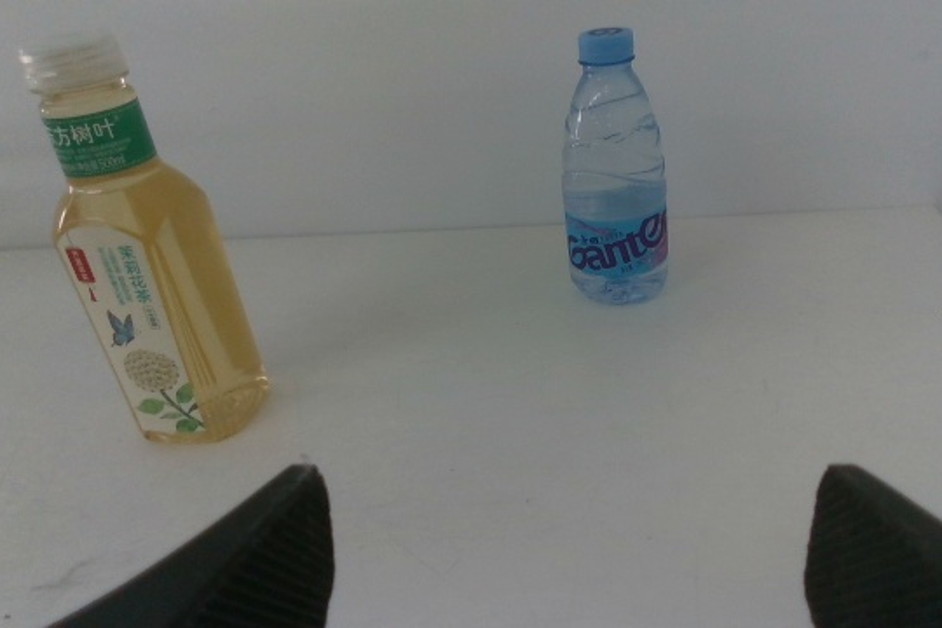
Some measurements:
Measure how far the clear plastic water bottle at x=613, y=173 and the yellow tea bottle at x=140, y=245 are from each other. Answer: 25.6 cm
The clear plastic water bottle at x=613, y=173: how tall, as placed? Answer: 16.0 cm
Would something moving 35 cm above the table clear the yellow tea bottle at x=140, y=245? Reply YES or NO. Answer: YES
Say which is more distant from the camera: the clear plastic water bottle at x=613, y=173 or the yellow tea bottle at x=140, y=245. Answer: the clear plastic water bottle
